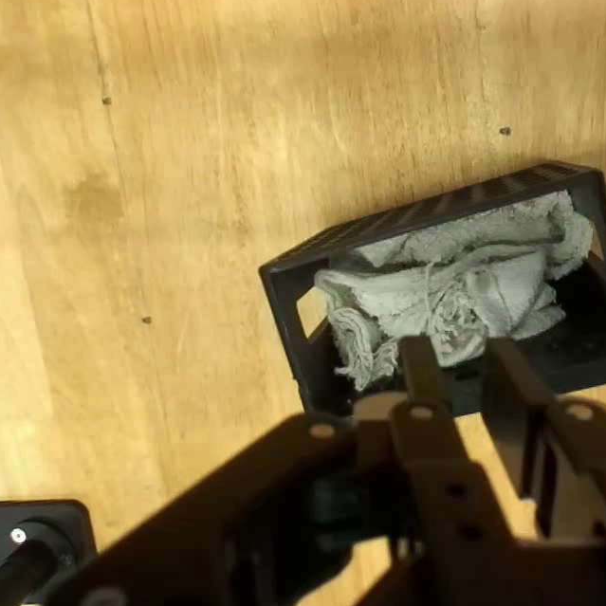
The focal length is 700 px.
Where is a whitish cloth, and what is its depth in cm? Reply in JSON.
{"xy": [447, 284], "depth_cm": 30.8}
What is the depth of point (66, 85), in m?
0.421
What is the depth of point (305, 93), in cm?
39.4
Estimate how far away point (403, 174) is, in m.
0.393
